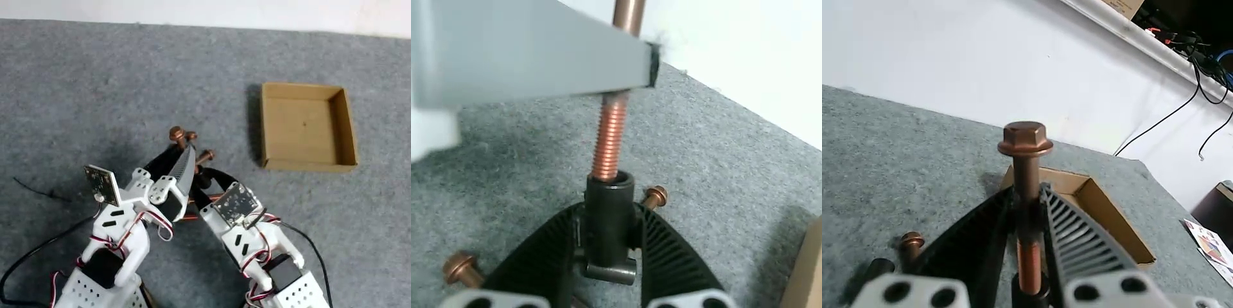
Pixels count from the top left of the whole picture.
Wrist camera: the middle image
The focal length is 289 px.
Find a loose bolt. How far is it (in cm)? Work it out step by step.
Location: (654, 195)
Edges: (645, 194), (667, 201)
Apparent size = √((667 − 645)² + (201 − 194)²) = 23 px
Real size ≈ 2.1 cm
Distance = focal length × real size ÷ apparent size = 289 × 2.1 ÷ 23 = 26.4 cm
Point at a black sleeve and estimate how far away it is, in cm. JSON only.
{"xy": [608, 191], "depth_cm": 10.5}
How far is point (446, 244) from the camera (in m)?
0.195
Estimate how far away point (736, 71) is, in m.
0.437
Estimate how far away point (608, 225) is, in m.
0.109
